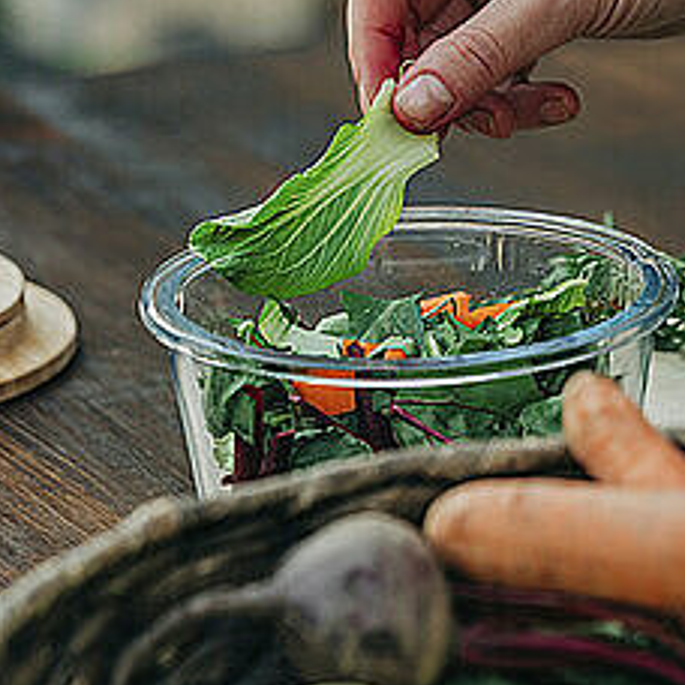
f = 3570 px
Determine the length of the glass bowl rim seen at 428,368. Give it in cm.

14.6 cm or so.

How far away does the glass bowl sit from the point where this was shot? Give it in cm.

Somewhere near 95.1 cm.

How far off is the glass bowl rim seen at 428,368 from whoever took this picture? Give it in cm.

95.5 cm or so.

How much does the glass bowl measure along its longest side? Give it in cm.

About 14.2 cm.

